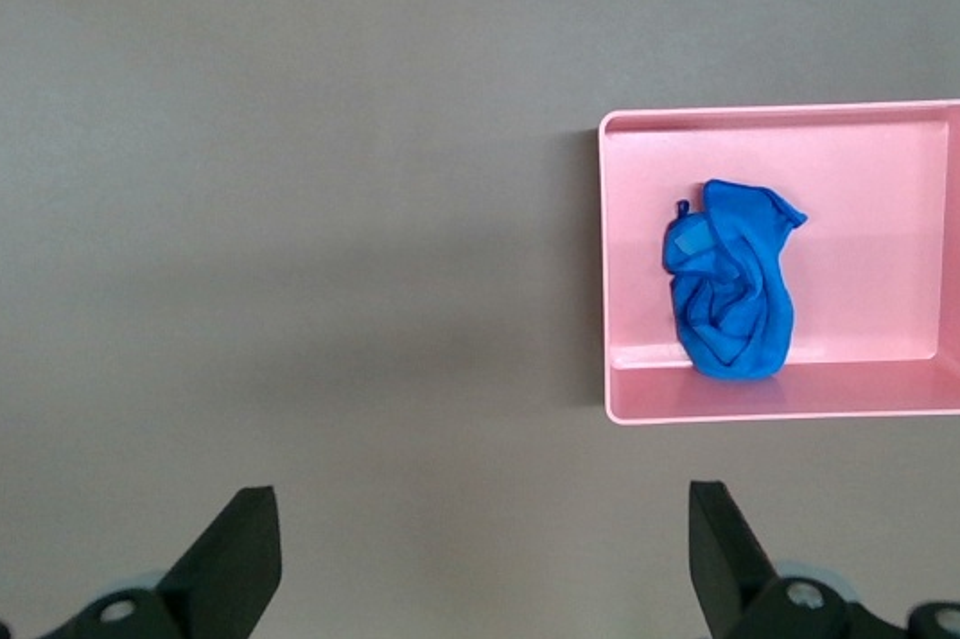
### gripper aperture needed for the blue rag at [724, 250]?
9.8 centimeters

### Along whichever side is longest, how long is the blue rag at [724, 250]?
16.7 centimeters

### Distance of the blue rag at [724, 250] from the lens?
59.1 centimeters

